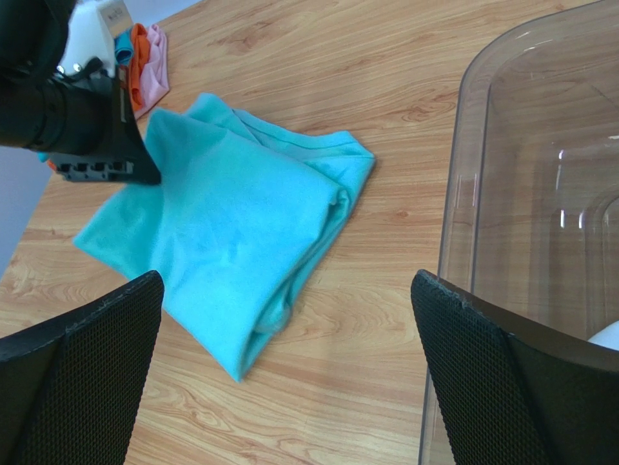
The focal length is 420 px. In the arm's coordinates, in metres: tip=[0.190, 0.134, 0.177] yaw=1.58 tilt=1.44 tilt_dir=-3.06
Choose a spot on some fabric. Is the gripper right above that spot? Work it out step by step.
Fabric: at (232, 228)
Where the gripper would land: (427, 368)
Error right in the picture: about -0.149 m
Error up in the picture: about 0.138 m
Picture right, in the arm's axes = (cos(yaw), sin(yaw)) = (cos(1.58), sin(1.58)) = (-0.009, 1.000)
Picture up, in the arm's axes = (-sin(yaw), cos(yaw)) = (-1.000, -0.009)
Move = error right * picture right + error up * picture up = -0.149 * (-0.009, 1.000) + 0.138 * (-1.000, -0.009) = (-0.137, -0.150) m
New position = tip + move = (0.190, 0.134) + (-0.137, -0.150) = (0.053, -0.016) m
Distance to move = sqrt((-0.137)^2 + (-0.150)^2) = 0.203 m
Lined up (within 0.02 m)? 0.203 >= 0.02, so no
